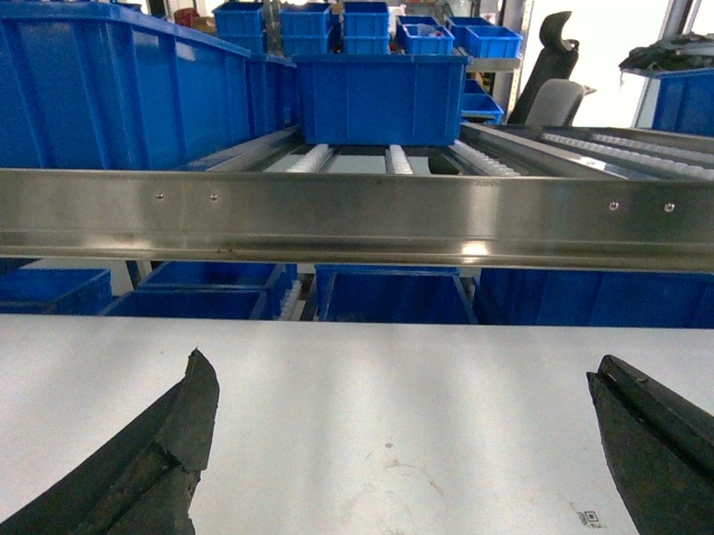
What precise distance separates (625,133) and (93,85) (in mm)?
1328

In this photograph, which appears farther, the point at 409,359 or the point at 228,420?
the point at 409,359

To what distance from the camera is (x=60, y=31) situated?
1.360 feet

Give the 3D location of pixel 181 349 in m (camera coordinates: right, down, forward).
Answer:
(-0.210, 0.082, 0.508)

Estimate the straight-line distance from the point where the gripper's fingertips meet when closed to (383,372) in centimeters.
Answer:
38.5

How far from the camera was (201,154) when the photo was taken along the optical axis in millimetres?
651

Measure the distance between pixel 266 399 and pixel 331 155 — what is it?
0.586m

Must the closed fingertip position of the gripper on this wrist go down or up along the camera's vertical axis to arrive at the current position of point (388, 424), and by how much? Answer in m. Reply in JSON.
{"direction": "down", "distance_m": 0.114}

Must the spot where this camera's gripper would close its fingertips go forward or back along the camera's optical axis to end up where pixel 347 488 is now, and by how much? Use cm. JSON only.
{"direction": "forward", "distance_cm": 25.7}

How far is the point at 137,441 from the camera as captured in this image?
78 mm

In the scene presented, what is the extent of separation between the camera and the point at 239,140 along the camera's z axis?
2.693 feet

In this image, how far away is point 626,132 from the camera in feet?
4.164

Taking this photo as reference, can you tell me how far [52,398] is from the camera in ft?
1.455

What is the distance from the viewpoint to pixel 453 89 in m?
0.896

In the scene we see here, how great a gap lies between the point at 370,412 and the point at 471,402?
3.93 inches

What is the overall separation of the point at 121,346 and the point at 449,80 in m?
0.747

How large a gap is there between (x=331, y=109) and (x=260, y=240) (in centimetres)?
51.5

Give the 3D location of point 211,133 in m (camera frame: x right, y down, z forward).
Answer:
(-0.237, -0.221, 0.685)

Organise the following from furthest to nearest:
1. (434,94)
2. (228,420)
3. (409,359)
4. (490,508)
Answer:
(434,94)
(409,359)
(228,420)
(490,508)

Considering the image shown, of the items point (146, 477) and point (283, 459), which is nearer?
point (146, 477)

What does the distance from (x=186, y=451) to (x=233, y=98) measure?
79.5cm

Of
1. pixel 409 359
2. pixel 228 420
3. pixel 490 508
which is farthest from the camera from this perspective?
pixel 409 359

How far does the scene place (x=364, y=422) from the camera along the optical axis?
0.418 metres

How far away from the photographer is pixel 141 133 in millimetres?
475

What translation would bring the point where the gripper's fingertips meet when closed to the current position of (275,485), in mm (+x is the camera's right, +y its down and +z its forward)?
(-82, 145, 258)

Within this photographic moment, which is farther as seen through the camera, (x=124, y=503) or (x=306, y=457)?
(x=306, y=457)

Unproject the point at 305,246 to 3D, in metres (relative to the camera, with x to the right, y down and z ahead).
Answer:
(-0.068, -0.034, 0.498)
